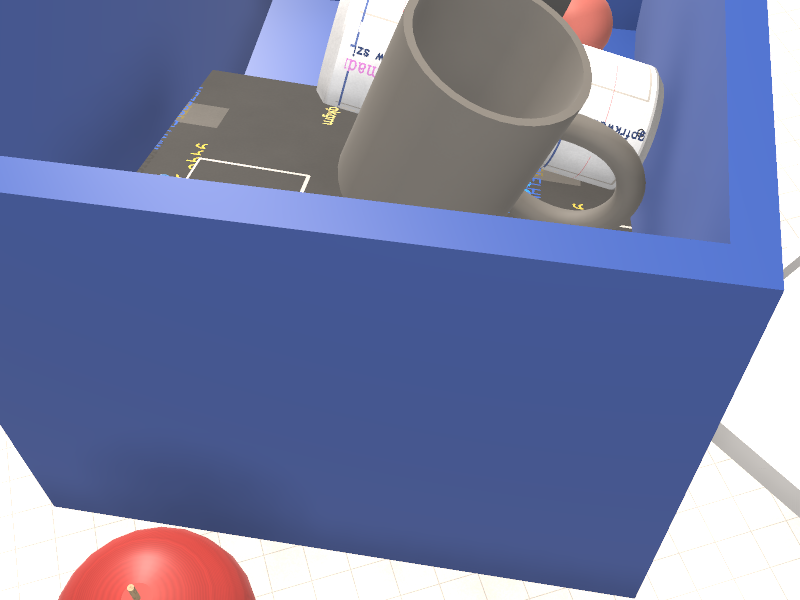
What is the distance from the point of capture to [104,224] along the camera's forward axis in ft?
0.946

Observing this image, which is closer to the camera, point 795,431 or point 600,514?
point 600,514

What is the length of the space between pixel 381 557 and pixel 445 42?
0.725 ft

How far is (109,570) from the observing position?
0.377 m

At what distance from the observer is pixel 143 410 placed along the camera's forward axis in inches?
14.80

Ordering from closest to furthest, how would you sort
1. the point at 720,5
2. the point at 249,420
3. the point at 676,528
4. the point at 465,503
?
the point at 720,5 → the point at 249,420 → the point at 465,503 → the point at 676,528

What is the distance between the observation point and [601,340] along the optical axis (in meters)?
0.293

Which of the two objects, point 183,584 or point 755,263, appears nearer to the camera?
point 755,263

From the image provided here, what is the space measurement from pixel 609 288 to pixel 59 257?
159 millimetres

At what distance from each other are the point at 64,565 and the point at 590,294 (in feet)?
0.947

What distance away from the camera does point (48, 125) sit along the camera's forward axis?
0.386 m

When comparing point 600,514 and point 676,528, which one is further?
point 676,528

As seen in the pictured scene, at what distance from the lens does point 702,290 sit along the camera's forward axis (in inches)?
10.52

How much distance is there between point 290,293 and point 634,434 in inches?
4.72

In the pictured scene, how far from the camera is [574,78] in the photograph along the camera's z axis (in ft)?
1.137

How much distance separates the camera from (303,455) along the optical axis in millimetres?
383

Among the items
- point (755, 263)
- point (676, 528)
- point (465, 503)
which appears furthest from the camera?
point (676, 528)

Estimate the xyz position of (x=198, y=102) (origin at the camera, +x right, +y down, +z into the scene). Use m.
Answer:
(-0.091, -0.089, 0.466)

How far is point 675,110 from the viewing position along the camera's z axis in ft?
1.356

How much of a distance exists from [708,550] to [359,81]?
251 mm

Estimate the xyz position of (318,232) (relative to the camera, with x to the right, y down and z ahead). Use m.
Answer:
(-0.022, -0.018, 0.275)

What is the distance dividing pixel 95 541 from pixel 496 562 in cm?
17.7

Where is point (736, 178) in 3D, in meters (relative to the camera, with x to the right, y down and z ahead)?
(0.093, -0.033, 0.284)
